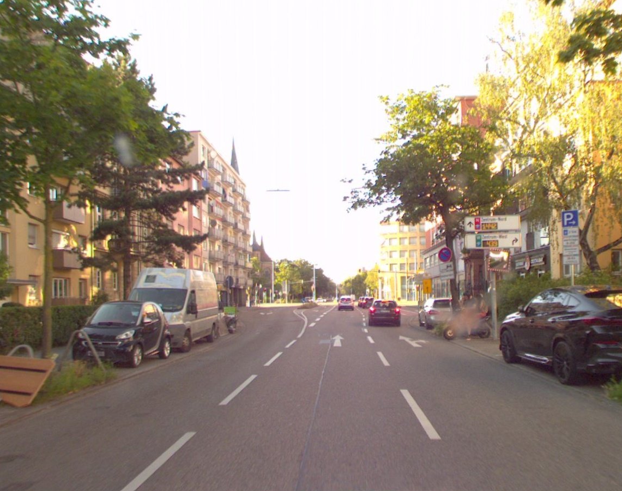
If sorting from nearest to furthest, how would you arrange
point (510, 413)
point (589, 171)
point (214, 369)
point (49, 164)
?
point (510, 413), point (49, 164), point (214, 369), point (589, 171)

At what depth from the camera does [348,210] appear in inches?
912

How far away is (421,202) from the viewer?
22.6m

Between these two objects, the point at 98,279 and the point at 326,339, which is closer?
the point at 326,339

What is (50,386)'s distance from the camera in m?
8.87

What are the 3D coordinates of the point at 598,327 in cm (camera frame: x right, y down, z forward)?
(445, 126, 791)

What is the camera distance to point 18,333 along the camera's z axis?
15.2 metres

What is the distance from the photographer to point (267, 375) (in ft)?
33.1

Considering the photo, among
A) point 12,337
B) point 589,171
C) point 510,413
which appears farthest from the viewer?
point 589,171

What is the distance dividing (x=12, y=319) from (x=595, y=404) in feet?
48.1

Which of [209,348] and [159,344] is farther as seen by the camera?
[209,348]

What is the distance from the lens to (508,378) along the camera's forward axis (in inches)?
367

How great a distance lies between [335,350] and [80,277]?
81.6ft

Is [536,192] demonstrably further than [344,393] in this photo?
Yes

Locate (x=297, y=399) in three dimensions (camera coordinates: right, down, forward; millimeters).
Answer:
(-189, 2232, 7550)

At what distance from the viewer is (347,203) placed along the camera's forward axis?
2202cm

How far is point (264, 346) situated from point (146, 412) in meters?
9.85

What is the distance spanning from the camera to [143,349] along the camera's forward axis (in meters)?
12.8

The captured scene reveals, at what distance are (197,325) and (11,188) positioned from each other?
8.68m

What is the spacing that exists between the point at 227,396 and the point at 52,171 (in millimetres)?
4656

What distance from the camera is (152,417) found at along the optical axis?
22.6 ft

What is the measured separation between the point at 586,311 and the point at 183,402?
651 cm

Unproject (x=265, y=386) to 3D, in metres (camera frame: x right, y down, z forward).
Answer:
(-0.75, 2.37, 8.84)
